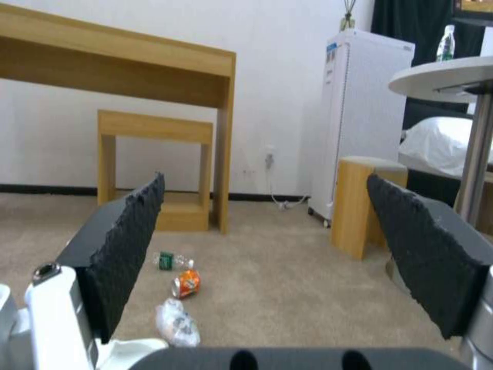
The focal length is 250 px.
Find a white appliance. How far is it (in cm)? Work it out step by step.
Location: (360, 118)
Endpoints: (320, 121), (401, 133)
Apparent span = √((401 - 320)² + (133 - 121)²) = 82 px
True span ≈ 58.0 cm
Distance from the camera = focal length · true span / apparent span = 250 · 58.0 / 82 = 176.8 cm
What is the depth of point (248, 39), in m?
2.024
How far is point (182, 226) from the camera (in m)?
1.419
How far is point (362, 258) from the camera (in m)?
1.380
